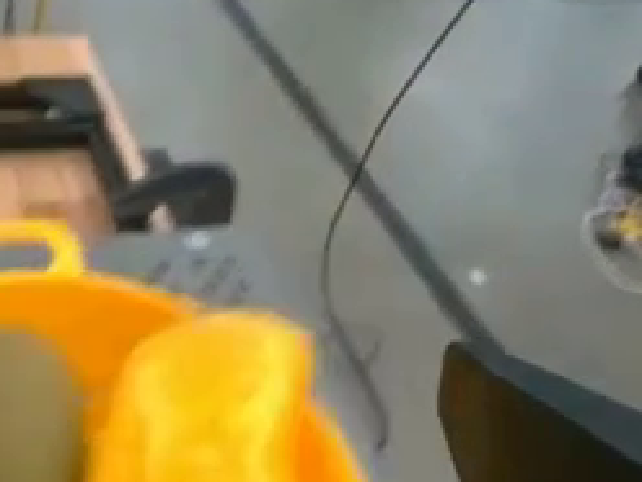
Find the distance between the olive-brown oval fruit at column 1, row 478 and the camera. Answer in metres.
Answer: approx. 0.20 m
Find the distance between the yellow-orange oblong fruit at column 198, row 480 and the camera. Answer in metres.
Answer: approx. 0.18 m
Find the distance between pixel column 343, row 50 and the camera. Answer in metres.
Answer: approx. 2.87 m
